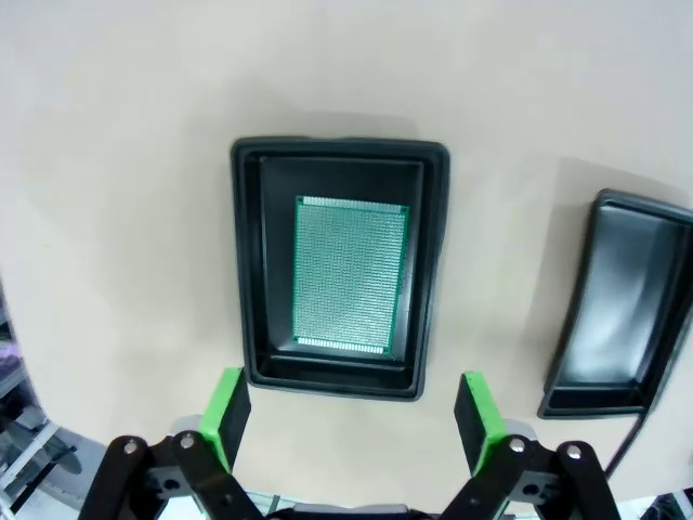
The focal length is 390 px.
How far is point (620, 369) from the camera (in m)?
0.290
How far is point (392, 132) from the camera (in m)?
0.251
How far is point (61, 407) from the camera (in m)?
0.401
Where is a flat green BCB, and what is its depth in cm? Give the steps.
Location: (352, 274)
Edges: (294, 272), (401, 279)
Size in pixels = √((401 − 294)² + (279 − 272)²) = 107 px
Physical size ≈ 8.0 cm
Distance = focal length × physical size ÷ size in pixels = 390 × 8.0 ÷ 107 = 29.2 cm
